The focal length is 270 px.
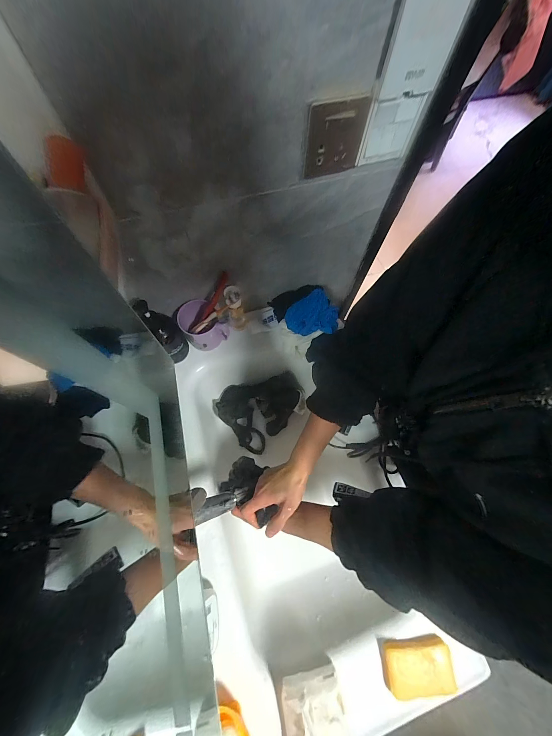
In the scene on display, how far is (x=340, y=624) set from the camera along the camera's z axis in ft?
1.670

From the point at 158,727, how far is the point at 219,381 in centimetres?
59.3

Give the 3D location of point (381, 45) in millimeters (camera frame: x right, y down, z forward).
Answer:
(120, -368, 305)

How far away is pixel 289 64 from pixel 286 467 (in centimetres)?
53.0

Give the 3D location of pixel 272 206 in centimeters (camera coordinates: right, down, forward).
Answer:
(-0.6, -27.3, 45.3)

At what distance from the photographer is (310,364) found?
68.1 cm

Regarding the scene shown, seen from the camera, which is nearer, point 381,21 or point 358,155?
point 381,21

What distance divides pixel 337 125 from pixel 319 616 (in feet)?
2.706

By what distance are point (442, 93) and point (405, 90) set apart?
0.074 m

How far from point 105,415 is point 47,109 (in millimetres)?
518

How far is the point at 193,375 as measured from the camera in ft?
2.149

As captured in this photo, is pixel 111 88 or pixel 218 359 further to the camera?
pixel 218 359

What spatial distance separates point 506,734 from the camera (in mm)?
1005

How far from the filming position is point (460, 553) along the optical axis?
0.895 ft

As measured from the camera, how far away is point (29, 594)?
1.056 ft

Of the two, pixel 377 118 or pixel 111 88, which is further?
pixel 377 118

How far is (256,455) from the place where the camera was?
69.2 centimetres

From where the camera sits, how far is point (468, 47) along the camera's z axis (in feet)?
1.082

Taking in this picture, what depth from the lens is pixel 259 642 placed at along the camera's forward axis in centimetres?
48.5

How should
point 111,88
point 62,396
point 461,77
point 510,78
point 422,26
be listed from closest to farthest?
point 422,26
point 111,88
point 461,77
point 62,396
point 510,78

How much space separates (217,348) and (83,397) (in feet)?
0.997

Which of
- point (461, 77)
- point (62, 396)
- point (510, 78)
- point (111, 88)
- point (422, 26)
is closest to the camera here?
point (422, 26)

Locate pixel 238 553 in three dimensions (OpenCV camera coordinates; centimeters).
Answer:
(-8.6, 42.1, 60.8)
